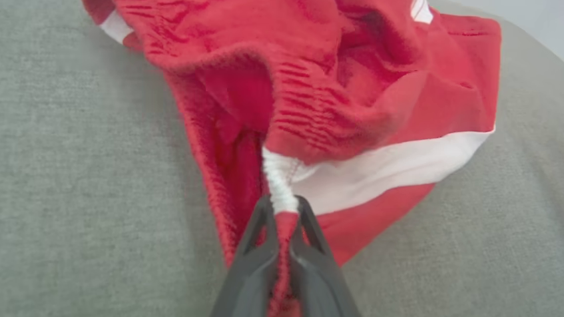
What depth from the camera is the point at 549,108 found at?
347 millimetres

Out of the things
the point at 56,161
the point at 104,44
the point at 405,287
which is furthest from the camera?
the point at 104,44

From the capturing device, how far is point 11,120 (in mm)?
129

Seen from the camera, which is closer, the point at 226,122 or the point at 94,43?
the point at 226,122

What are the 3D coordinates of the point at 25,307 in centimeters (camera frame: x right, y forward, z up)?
(-8.4, 9.5, -4.8)

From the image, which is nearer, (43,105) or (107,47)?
(43,105)

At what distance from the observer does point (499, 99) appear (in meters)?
0.311

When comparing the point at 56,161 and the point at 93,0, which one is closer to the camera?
the point at 56,161

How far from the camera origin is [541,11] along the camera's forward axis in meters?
0.857

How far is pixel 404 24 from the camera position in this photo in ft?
0.678

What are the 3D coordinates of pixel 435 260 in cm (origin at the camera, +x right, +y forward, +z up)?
(8.2, 16.8, -5.5)

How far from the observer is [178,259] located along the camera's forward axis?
4.75 inches

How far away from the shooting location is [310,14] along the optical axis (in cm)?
17.2

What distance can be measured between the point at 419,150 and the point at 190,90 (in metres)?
0.125

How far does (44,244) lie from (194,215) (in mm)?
55

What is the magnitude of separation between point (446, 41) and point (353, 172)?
0.559 ft

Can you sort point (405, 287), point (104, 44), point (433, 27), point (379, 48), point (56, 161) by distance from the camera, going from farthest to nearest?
1. point (433, 27)
2. point (379, 48)
3. point (104, 44)
4. point (405, 287)
5. point (56, 161)

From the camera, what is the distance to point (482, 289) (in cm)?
17.0

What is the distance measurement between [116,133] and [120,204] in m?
0.036

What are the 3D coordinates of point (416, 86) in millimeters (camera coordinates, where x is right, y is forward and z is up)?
(71, 175, 37)

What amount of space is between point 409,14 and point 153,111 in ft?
0.567

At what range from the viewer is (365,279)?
0.145 metres

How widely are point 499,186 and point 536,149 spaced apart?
88 millimetres
